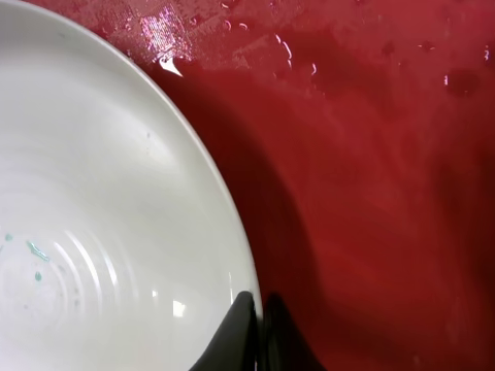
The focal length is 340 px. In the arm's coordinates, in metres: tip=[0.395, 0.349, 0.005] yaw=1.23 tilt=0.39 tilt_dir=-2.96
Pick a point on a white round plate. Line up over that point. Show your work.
White round plate: at (67, 227)
Spot straight below the gripper: (264, 293)
Offset right in the image: about -0.066 m
Offset up in the image: about 0.018 m
Image right, in the arm's axes = (cos(yaw), sin(yaw)) = (cos(1.23), sin(1.23)) = (0.334, 0.942)
Image up, in the arm's axes = (-sin(yaw), cos(yaw)) = (-0.942, 0.334)
Move = offset right * image right + offset up * image up = -0.066 * (0.334, 0.942) + 0.018 * (-0.942, 0.334) = (-0.039, -0.056) m
New position = tip + move = (0.395, 0.349) + (-0.039, -0.056) = (0.356, 0.293) m
Length of the move = sqrt((-0.039)^2 + (-0.056)^2) = 0.068 m
Lined up already (within 0.02 m)? 0.068 >= 0.02, so no
